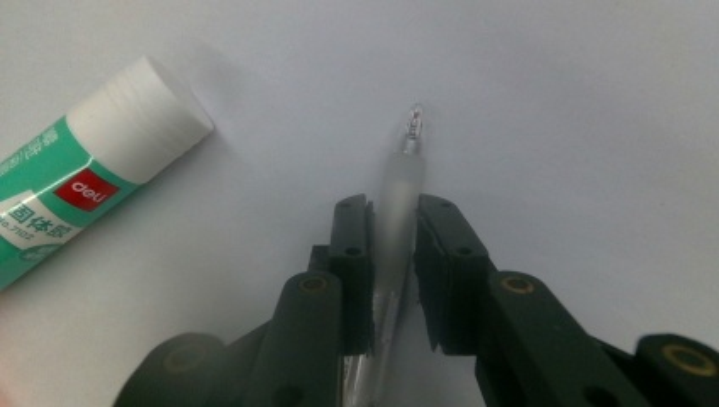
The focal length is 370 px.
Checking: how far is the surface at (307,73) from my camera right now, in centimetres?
11.5 centimetres.
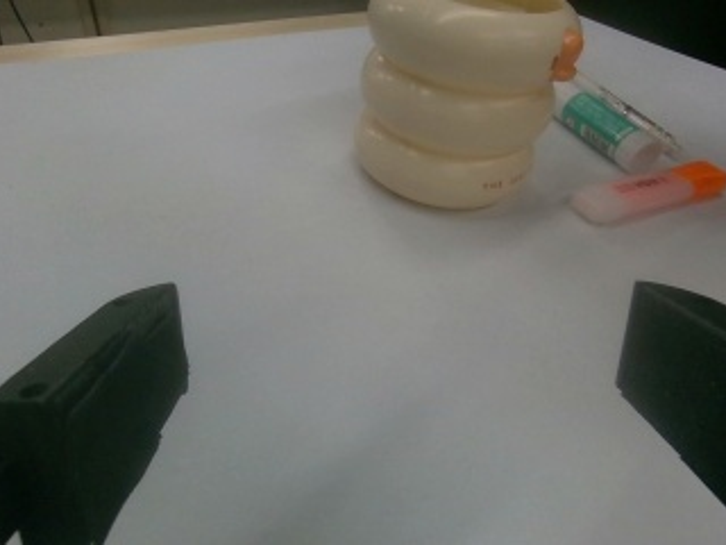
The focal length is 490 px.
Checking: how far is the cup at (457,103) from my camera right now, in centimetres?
22.4 centimetres.
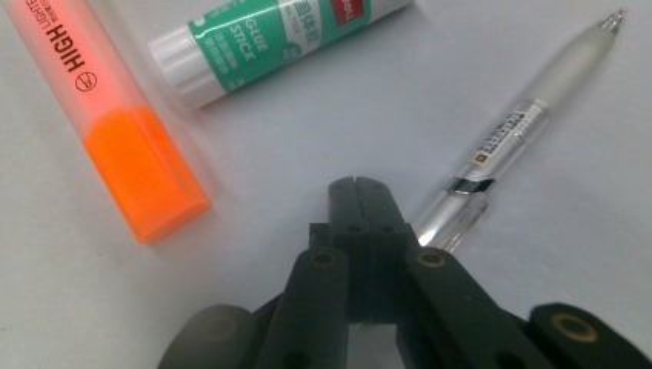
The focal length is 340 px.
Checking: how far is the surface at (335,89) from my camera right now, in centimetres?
12.3 centimetres.
